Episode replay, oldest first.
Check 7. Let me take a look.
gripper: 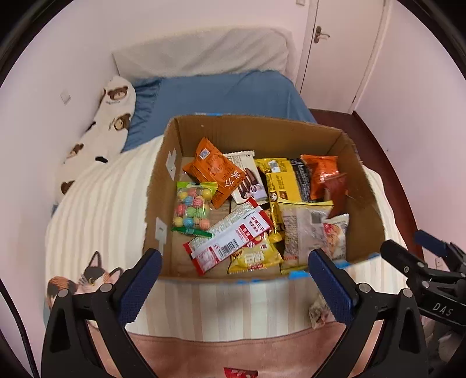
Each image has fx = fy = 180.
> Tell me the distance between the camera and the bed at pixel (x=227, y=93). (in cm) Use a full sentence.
The camera is separated from the bed at pixel (x=227, y=93) by 104.3 centimeters.
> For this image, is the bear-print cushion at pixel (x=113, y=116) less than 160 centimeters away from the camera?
Yes.
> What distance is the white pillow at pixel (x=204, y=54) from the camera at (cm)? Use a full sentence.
In this image, the depth of the white pillow at pixel (x=204, y=54) is roughly 105.0 centimeters.
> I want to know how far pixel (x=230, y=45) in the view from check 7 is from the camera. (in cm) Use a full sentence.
The camera sees pixel (x=230, y=45) in the view from check 7 at a depth of 100.5 centimeters.
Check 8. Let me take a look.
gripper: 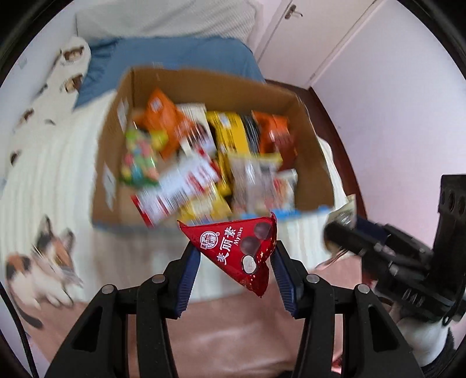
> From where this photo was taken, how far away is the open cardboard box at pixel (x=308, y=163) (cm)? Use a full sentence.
From the lens, the open cardboard box at pixel (x=308, y=163) is about 30.2 centimeters away.
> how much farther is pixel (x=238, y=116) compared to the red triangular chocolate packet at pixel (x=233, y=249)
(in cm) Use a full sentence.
Relative to the camera, pixel (x=238, y=116) is deeper than the red triangular chocolate packet at pixel (x=233, y=249) by 21.5 centimeters.
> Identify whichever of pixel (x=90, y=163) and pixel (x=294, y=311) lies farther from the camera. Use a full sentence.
Between pixel (x=294, y=311) and pixel (x=90, y=163), the one that lies farther from the camera is pixel (x=90, y=163).
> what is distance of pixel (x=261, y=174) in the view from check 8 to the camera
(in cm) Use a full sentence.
Pixel (x=261, y=174) in the view from check 8 sits 25.9 centimeters from the camera.
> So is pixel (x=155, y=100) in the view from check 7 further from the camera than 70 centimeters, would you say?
Yes.
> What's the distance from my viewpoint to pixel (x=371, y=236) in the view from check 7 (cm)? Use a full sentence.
The camera sees pixel (x=371, y=236) in the view from check 7 at a depth of 21.5 centimeters.
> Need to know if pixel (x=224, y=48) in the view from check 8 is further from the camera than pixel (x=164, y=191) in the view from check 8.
Yes.
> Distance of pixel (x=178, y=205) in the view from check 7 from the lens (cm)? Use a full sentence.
Pixel (x=178, y=205) in the view from check 7 has a depth from the camera of 27.5 centimeters.
